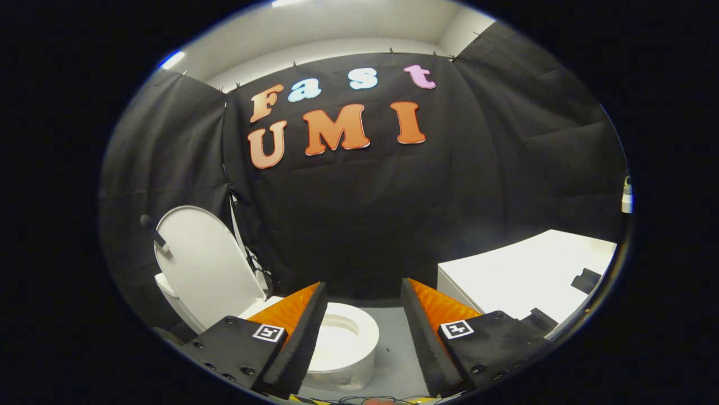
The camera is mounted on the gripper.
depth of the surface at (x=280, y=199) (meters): 1.086
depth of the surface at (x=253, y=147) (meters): 1.062
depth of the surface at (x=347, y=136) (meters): 0.982
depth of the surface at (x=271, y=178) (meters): 1.076
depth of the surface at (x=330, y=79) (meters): 0.941
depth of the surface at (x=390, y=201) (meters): 1.008
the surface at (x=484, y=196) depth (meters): 0.935
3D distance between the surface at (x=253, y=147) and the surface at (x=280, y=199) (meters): 0.507
